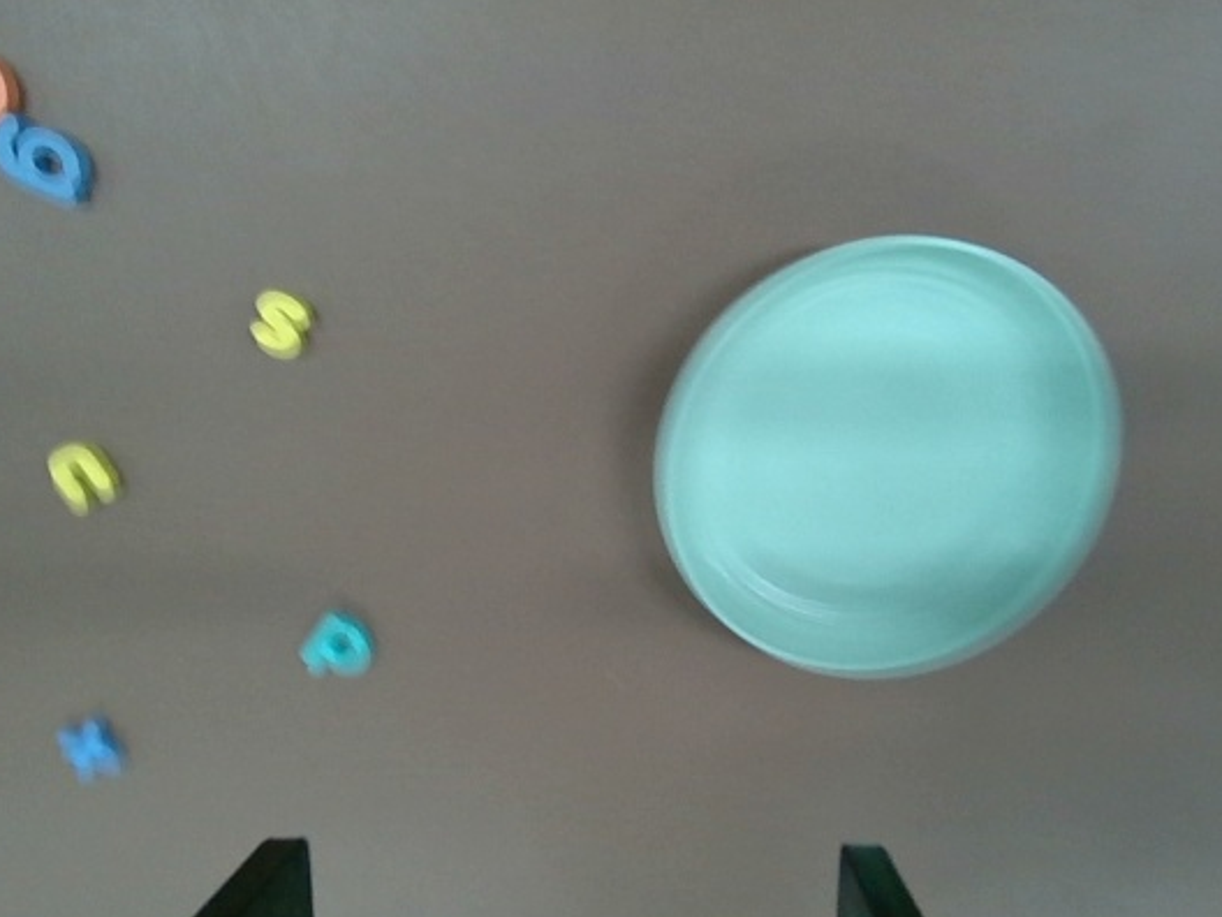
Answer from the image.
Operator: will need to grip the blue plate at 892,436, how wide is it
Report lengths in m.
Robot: approx. 0.201 meters
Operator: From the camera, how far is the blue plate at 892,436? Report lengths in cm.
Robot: approx. 40.5 centimeters
